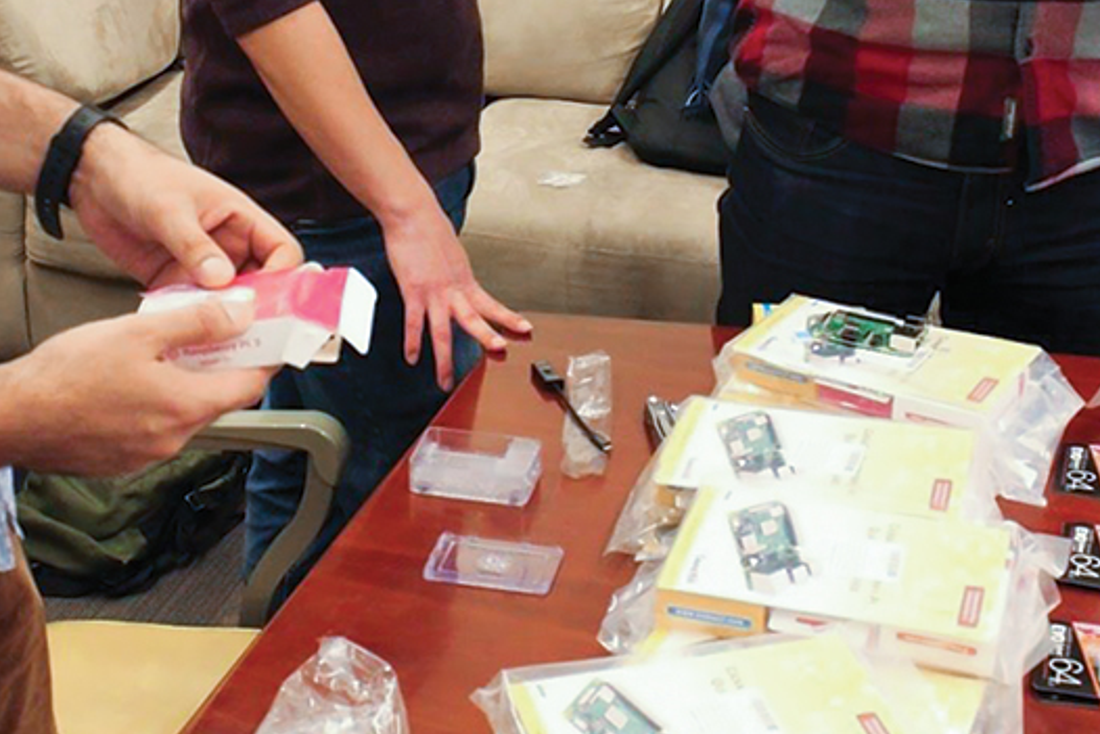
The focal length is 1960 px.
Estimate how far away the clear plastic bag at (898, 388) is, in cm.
158.1
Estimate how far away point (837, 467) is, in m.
1.477
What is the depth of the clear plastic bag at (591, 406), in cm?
171.5
